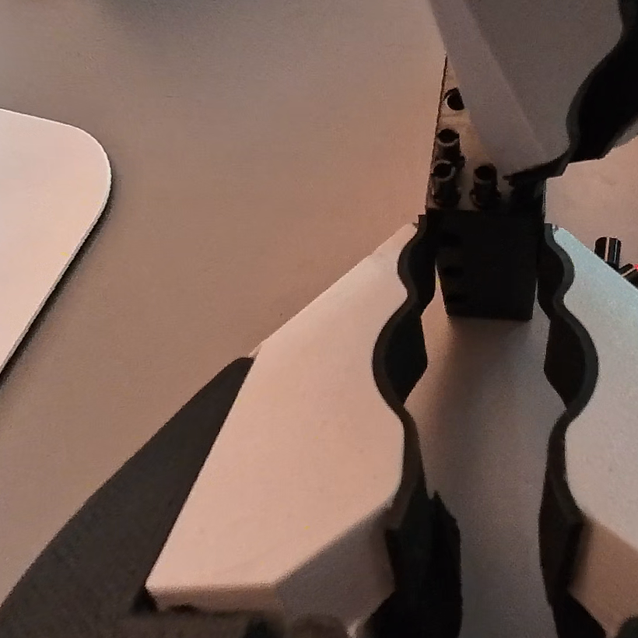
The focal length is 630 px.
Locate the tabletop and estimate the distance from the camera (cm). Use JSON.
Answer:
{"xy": [242, 68], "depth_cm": 23.3}

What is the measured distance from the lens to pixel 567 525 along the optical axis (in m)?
0.066

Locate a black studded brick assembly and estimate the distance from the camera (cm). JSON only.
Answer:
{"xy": [485, 274], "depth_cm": 14.3}

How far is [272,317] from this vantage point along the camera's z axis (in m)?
0.191

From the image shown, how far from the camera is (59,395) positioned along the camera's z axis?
0.665 feet

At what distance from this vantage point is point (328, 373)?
0.094 m

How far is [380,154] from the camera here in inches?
7.96

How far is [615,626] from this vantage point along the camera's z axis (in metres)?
0.068
